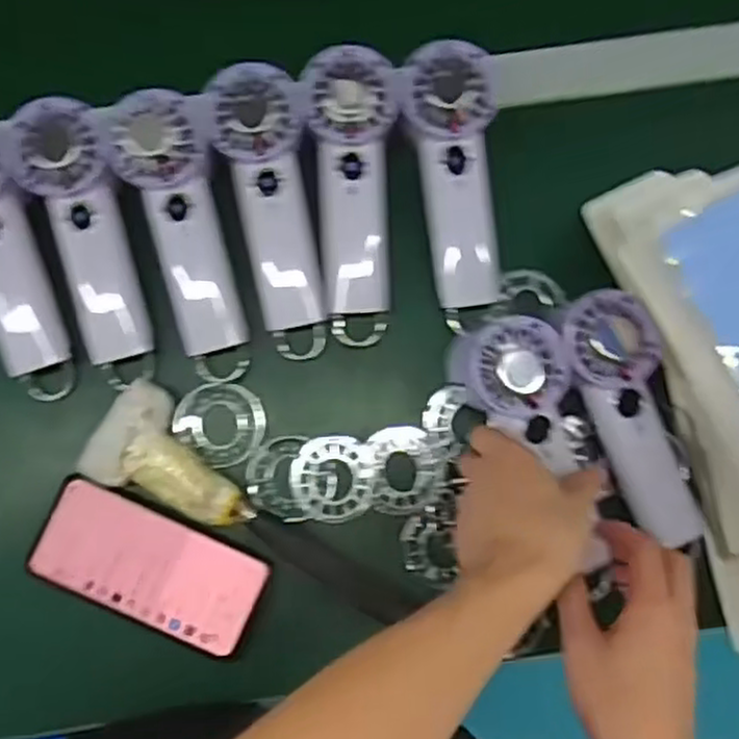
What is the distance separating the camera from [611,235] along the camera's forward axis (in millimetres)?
535

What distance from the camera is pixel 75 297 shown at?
54.1 centimetres

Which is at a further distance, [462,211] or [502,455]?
[462,211]

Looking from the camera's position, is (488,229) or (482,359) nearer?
(482,359)

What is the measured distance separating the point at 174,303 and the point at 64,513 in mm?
162

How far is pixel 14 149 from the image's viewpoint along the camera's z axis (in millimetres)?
525

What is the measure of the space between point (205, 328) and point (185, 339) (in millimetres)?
16

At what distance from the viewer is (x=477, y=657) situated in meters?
0.346

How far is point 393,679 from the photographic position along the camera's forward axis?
11.60 inches

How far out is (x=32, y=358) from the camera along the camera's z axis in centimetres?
53.9

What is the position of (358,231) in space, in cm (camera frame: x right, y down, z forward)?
(-0.8, -9.7, 55.3)

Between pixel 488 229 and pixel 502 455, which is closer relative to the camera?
pixel 502 455

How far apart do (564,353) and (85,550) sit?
348mm

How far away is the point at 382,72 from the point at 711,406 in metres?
0.304

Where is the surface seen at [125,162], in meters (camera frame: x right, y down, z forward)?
(-0.160, -0.135, 0.517)

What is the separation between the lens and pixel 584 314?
51.4 cm

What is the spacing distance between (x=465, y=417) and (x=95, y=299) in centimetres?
26.8

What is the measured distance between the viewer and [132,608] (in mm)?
539

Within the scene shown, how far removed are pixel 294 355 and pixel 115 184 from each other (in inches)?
6.58

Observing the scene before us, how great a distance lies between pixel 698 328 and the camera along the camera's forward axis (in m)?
0.445

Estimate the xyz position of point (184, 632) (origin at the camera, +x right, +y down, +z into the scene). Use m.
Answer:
(-0.126, 0.179, 0.538)
